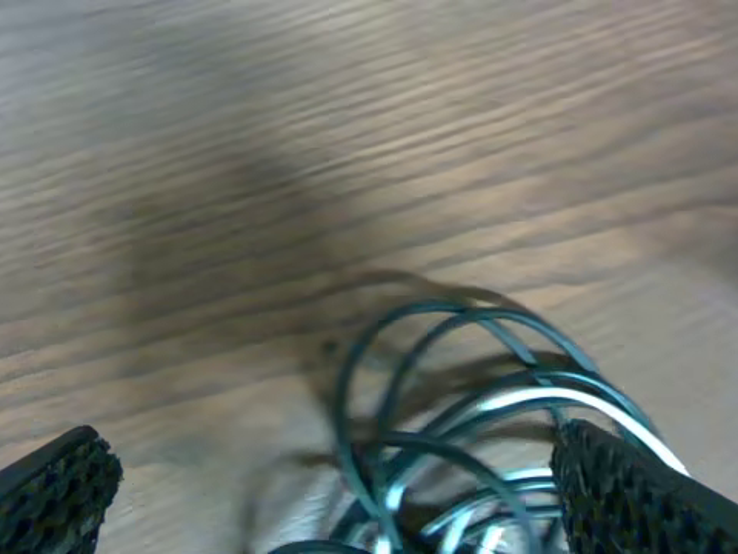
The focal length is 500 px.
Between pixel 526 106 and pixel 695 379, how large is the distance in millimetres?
137

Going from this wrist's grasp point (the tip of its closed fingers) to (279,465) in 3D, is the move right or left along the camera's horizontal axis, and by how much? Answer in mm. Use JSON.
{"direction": "left", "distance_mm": 26}

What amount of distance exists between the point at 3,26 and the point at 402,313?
0.706 ft

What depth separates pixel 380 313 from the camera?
8.00 inches

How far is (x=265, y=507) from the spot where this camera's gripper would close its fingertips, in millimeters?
104

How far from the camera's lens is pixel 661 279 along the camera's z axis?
224 mm

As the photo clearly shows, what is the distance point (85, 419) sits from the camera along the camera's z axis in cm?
17.8

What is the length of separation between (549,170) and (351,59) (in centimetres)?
10.2

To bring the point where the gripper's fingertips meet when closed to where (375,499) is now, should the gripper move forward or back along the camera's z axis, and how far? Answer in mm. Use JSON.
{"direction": "forward", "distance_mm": 86}

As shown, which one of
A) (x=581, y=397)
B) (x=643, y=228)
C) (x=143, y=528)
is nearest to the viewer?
(x=143, y=528)

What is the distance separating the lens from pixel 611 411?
200 millimetres

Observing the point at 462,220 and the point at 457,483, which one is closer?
the point at 457,483

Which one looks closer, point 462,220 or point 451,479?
point 451,479

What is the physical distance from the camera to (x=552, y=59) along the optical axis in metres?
0.242

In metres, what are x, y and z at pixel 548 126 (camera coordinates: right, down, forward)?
(0.081, -0.068, 0.233)

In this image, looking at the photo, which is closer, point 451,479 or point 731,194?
point 451,479

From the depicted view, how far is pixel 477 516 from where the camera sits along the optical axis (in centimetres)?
18.9

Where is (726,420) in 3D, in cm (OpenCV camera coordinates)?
(14.6, 5.9, 21.3)

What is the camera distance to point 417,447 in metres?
0.186

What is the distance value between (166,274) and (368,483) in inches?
4.42

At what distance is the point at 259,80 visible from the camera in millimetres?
219

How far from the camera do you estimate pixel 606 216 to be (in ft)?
0.744

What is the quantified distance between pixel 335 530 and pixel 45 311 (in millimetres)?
138

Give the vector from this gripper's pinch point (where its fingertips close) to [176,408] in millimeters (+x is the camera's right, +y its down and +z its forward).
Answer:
(-65, 16, 89)

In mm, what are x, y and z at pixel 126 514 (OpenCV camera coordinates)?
(-88, 86, 174)

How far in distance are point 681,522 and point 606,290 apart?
0.549 ft

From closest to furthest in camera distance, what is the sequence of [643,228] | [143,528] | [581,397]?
[143,528] → [581,397] → [643,228]
